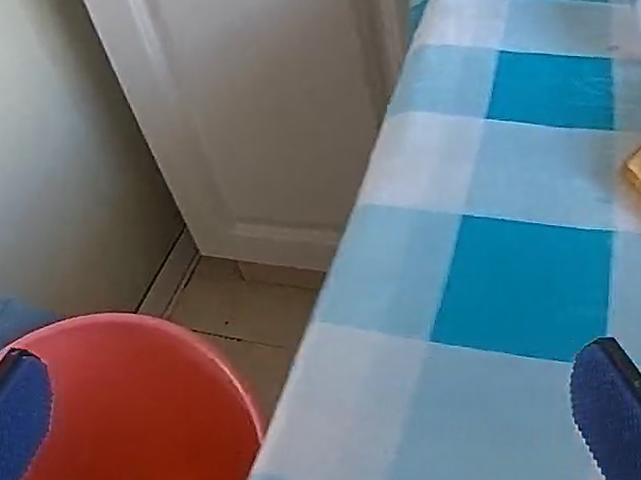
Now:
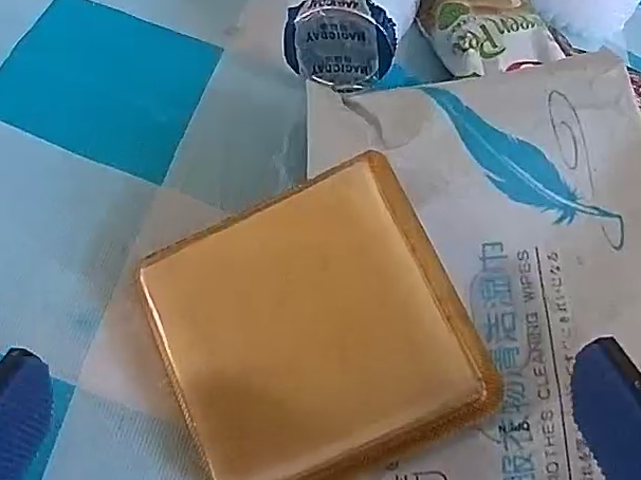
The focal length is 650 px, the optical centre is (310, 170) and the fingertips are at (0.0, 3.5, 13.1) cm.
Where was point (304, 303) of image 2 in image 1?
out of view
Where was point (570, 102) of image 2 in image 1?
out of view
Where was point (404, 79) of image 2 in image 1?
out of view
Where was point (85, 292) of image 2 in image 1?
[599, 187]
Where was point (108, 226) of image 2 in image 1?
[595, 155]
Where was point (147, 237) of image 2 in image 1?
[620, 153]
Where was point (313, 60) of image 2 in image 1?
out of view
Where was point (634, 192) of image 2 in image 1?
out of view
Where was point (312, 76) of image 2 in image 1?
out of view
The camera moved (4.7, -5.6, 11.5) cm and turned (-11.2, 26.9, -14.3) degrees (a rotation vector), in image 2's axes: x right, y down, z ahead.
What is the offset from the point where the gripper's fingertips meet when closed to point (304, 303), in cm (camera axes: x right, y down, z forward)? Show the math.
Same point in image 1: out of view, so can't triangulate
Estimated depth: about 12.6 cm
Right of the camera = (x - centre x) * depth / focal length = (304 - 310) * 12.6 / 650 = -0.1 cm
Down from the camera = (y - centre y) * depth / focal length = (303 - 170) * 12.6 / 650 = 2.6 cm
From the fingertips = (right, down, depth) - fingertips = (-0.1, 2.6, 12.6) - (0.0, 3.5, 13.1) = (-0.1, -0.9, -0.5) cm
If I closed now, would that point be between the fingertips? yes
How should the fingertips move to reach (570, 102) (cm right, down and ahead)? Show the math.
Same point in image 1: out of view, so can't triangulate
Estimated depth: about 15.4 cm
Right of the camera: about 6.6 cm
Down from the camera: about -1.7 cm
From the fingertips = (right, down, depth) - fingertips = (6.6, -1.7, 15.4) - (0.0, 3.5, 13.1) = (6.6, -5.2, 2.3) cm
If I closed now, would that point be between the fingertips? no
